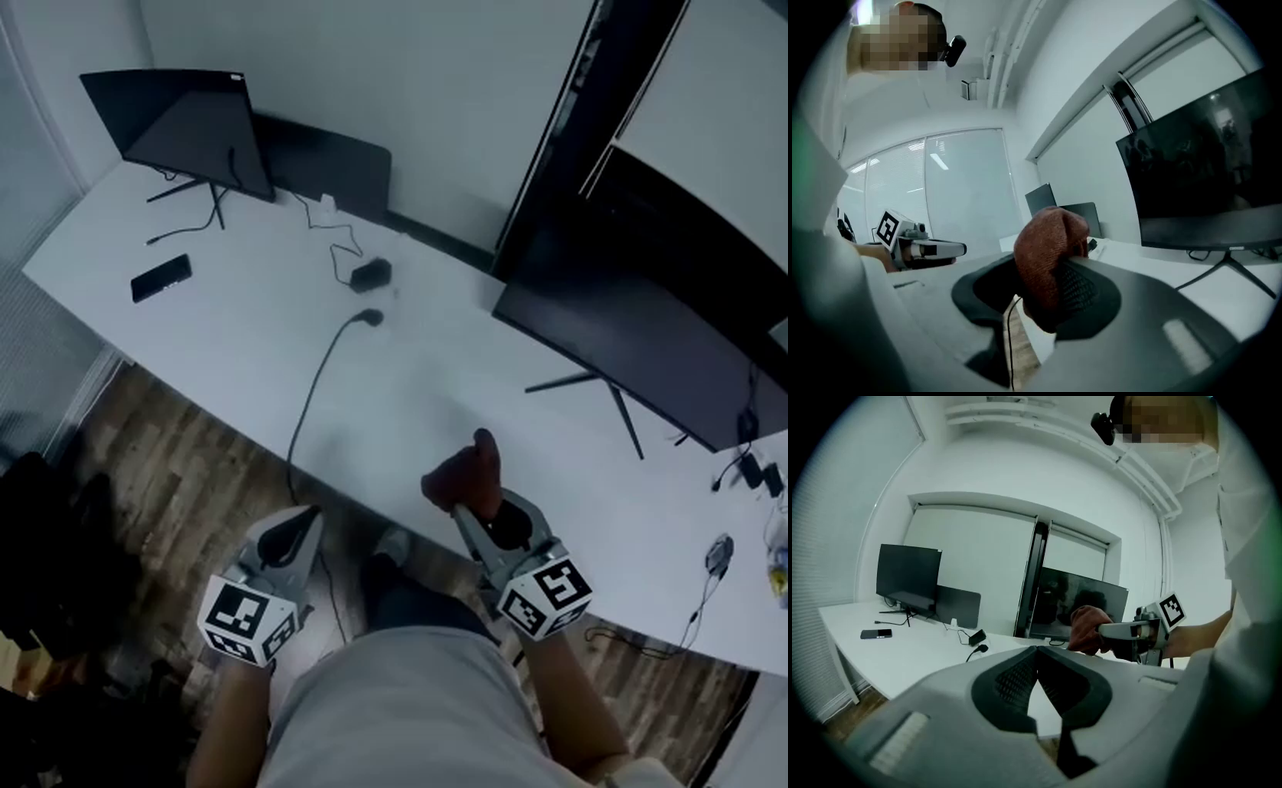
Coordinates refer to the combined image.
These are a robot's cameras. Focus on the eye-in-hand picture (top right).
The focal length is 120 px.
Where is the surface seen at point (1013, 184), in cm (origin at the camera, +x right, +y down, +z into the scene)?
(-34.1, -13.8, 161.8)

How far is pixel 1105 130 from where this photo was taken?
68.7 cm

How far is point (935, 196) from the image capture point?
1.240 metres

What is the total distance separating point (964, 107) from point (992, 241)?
7.180 ft

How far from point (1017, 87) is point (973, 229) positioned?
2.361 metres

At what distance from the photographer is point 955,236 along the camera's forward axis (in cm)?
127.0

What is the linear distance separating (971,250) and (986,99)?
2470 mm

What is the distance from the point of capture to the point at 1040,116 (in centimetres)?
111.9

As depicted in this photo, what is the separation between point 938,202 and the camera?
1.247 meters

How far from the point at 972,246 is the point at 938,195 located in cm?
81.5

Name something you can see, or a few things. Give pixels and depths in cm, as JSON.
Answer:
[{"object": "cloth", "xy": [1049, 259], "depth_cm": 9.2}]

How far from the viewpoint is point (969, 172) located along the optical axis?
1440 millimetres

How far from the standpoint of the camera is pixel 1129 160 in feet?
0.963

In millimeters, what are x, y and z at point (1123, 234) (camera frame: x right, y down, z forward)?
(620, 291, 701)

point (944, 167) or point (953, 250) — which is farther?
point (944, 167)

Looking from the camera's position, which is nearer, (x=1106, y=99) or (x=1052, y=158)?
(x=1106, y=99)

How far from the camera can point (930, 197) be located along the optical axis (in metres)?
1.210

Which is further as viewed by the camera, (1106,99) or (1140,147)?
(1106,99)
